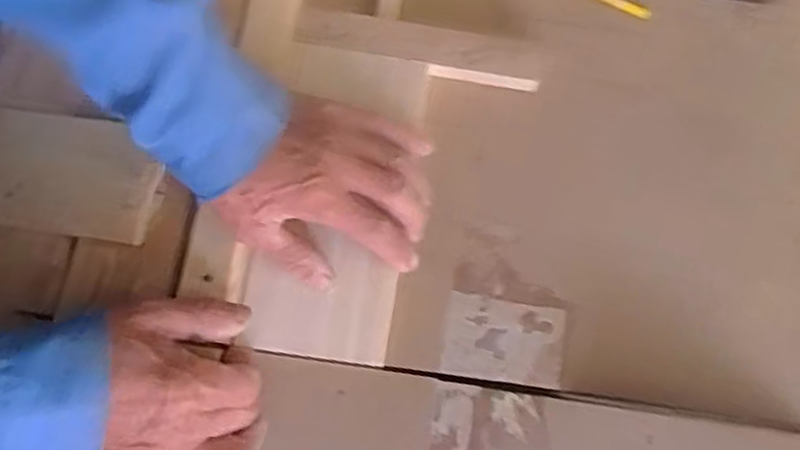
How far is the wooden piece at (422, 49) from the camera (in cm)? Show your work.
Edge pixels: (296, 28), (541, 68)
True size ≈ 18.8 cm
Size in pixels = √((541 − 296)² + (68 − 28)²) = 248 px
Focal length ≈ 700 px
Depth = focal length × true size / size in pixels = 700 × 18.8 / 248 = 53.1 cm
